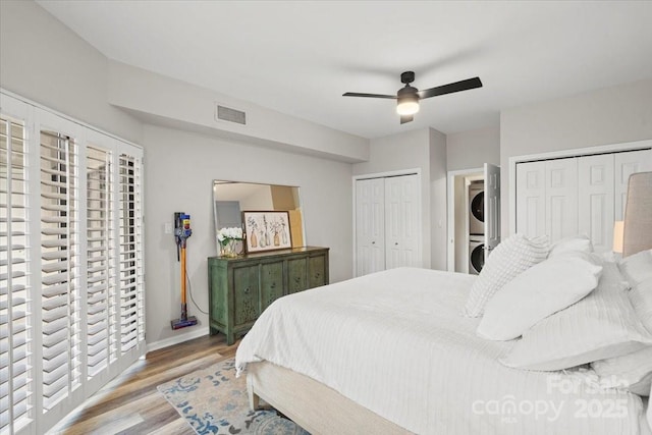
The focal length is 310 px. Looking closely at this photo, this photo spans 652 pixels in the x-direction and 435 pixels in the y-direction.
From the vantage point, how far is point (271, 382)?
1.92m

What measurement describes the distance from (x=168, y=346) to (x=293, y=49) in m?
3.02

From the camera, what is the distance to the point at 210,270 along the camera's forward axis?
3512mm

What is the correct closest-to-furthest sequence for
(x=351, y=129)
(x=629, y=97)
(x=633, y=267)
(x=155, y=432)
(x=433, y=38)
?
1. (x=633, y=267)
2. (x=155, y=432)
3. (x=433, y=38)
4. (x=629, y=97)
5. (x=351, y=129)

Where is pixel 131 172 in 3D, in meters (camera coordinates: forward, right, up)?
(2.79, -1.72, 0.40)

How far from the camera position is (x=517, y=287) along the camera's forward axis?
1.34 m

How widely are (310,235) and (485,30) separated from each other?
128 inches

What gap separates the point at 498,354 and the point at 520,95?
3.13 metres

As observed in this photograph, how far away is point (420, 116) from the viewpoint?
404cm

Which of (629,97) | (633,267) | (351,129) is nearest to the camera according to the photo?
(633,267)

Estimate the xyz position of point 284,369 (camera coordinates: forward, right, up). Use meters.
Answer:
(1.83, -0.24, -0.89)

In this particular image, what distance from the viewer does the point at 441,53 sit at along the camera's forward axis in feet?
8.12

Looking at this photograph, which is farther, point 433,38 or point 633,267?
point 433,38

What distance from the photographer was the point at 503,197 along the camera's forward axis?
12.6 ft

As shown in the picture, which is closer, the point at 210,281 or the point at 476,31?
the point at 476,31

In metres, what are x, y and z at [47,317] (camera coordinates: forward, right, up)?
(1.81, -1.60, -0.57)

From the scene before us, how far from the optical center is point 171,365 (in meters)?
2.77

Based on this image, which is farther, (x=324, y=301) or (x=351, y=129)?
(x=351, y=129)

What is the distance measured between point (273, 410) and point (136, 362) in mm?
1527

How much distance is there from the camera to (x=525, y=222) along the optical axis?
12.1 ft

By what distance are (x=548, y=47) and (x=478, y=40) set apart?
1.91ft

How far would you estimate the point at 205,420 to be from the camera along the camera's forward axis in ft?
6.51

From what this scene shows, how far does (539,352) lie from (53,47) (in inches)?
117
